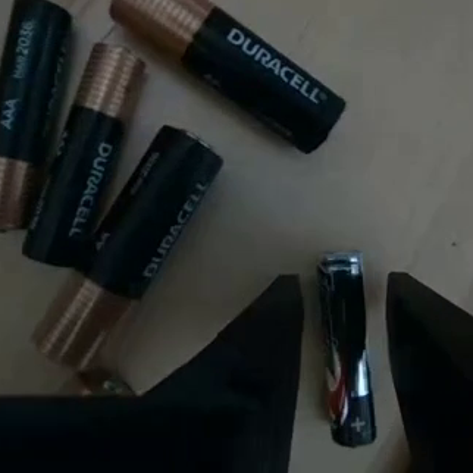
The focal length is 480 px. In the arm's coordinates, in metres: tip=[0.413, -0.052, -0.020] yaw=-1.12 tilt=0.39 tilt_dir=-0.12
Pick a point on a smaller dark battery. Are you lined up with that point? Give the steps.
Smaller dark battery: at (342, 310)
Where the gripper would land: (329, 292)
Error right in the image ≈ 0.001 m
Error up in the image ≈ -0.003 m
Image right, in the arm's axes = (cos(yaw), sin(yaw)) = (cos(-1.12), sin(-1.12)) = (0.436, -0.900)
Image up, in the arm's axes = (-sin(yaw), cos(yaw)) = (0.900, 0.436)
Move = error right × image right + error up × image up = 0.001 × (0.436, -0.900) + (-0.003) × (0.900, 0.436) = (-0.002, -0.002) m
Target = tip + move = (0.413, -0.052) + (-0.002, -0.002) = (0.411, -0.054) m
Length of the move = √((-0.002)² + (-0.002)²) = 0.003 m
Lined up (within 0.02 m)? 0.003 < 0.02, so yes
